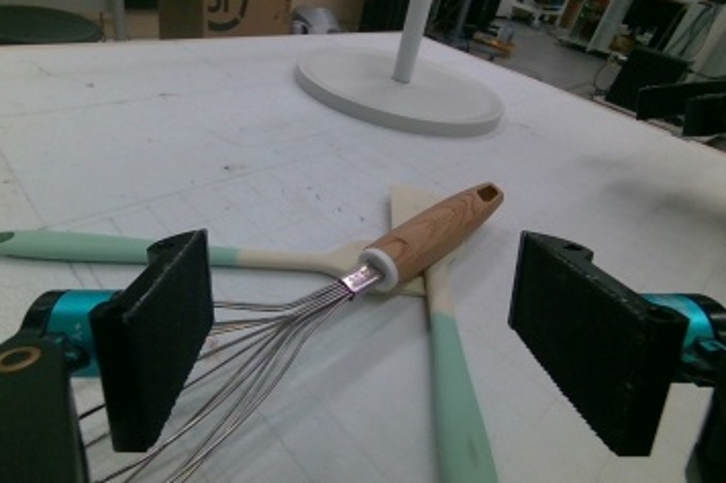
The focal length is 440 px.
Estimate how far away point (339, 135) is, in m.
0.339
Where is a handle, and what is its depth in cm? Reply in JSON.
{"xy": [423, 239], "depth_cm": 20.2}
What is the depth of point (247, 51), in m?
0.467
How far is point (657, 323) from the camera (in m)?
0.065
